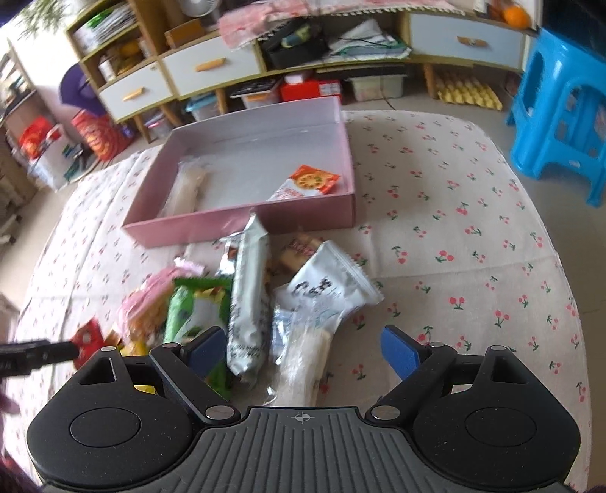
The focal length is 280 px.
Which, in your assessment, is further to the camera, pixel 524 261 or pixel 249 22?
pixel 249 22

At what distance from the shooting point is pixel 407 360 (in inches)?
3.72

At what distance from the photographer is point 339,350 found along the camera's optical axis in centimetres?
20.5

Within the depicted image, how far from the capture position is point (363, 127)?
347 mm

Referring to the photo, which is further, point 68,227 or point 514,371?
point 68,227

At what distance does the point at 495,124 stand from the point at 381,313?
1024mm

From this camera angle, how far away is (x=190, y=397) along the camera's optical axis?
0.199 ft

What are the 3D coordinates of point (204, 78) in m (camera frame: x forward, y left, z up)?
(0.866, 0.380, 0.697)

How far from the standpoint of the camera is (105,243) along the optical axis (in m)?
0.327

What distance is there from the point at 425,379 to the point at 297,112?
1.214 ft

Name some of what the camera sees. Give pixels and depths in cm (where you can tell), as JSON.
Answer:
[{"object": "orange-white packet", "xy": [306, 182], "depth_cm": 28.8}, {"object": "clear pale packet", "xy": [189, 186]}, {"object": "pink box", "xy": [242, 224]}, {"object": "long silver packet", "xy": [246, 303], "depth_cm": 19.8}]

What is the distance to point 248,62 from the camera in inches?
32.17

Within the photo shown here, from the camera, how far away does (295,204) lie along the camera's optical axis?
0.781 ft

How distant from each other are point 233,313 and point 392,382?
0.411 feet

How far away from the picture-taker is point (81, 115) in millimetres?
960

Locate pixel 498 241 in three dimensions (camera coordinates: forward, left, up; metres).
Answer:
(0.223, -0.185, 0.019)

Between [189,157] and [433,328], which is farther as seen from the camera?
[189,157]

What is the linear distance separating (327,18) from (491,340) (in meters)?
1.048
